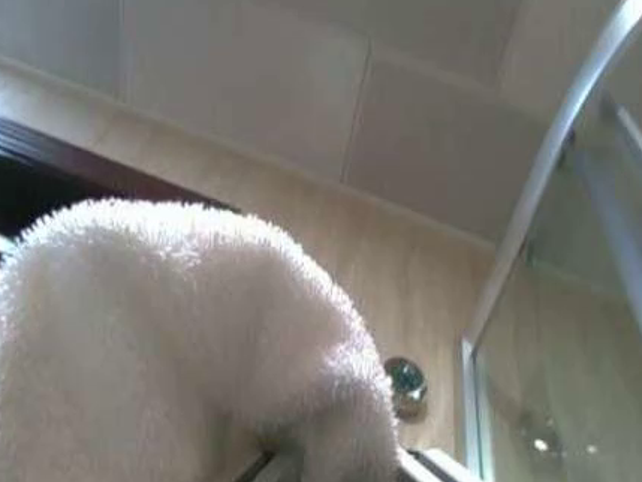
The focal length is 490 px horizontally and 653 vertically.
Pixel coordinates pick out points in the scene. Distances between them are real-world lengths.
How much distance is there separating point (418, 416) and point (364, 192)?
1.420 feet

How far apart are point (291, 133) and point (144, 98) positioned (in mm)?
337

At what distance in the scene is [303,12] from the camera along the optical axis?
0.938m

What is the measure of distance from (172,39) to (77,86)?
0.267m

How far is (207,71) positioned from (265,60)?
13.1cm

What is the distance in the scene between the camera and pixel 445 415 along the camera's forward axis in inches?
29.02

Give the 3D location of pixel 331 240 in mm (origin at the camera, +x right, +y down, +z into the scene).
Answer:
(20, -1, 960)

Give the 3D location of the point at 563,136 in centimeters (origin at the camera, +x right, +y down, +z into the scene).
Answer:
(31.0, -9.9, 63.7)

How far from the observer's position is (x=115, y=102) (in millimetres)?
1095

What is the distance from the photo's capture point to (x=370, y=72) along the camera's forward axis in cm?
95.4

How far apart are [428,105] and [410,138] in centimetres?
6.0

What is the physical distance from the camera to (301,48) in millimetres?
964

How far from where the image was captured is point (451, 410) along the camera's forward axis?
745 mm

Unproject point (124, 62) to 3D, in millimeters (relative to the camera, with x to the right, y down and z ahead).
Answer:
(-424, -289, 1055)

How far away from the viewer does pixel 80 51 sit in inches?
41.96

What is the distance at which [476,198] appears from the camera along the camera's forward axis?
3.302ft

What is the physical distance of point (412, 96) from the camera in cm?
95.4

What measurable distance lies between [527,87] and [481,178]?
155 millimetres
